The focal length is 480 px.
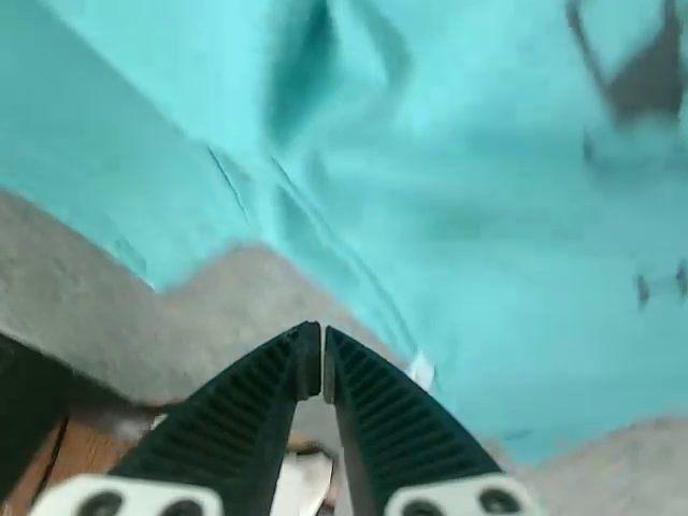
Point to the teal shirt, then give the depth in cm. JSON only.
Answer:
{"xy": [452, 184], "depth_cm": 16.4}

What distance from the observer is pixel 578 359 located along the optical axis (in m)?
0.209

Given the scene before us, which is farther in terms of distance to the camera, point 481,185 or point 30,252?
point 30,252

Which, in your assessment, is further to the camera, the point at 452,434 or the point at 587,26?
the point at 587,26

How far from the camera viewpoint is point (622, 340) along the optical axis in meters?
0.200

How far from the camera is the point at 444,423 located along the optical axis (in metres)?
0.094

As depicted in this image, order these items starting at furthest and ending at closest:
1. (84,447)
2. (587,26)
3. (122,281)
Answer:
(84,447), (122,281), (587,26)

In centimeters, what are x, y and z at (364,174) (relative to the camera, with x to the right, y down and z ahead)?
(0.4, -2.8, 16.4)

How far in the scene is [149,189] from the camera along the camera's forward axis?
174mm

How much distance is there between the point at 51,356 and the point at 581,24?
25.9 centimetres

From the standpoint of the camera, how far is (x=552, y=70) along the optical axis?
140mm

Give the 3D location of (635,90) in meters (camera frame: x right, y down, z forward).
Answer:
(0.082, -0.049, 0.142)

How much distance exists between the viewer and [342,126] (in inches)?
6.08

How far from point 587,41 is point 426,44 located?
0.044 m

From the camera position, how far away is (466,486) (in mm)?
74

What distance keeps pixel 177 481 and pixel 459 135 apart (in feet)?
0.403

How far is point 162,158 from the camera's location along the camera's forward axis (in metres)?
0.166
